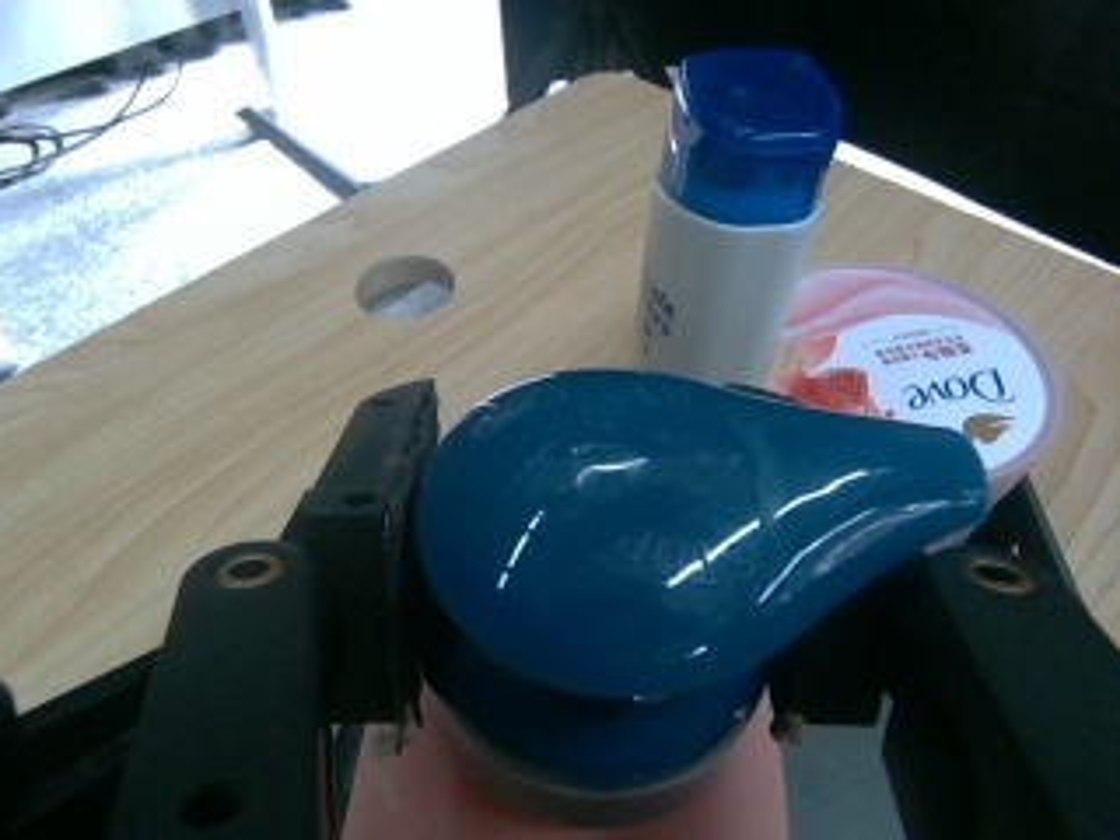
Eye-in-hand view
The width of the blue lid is thirty-four millimetres.
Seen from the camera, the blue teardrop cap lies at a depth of seventy millimetres.
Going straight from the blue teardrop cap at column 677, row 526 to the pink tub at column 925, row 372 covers two hundred one millimetres.
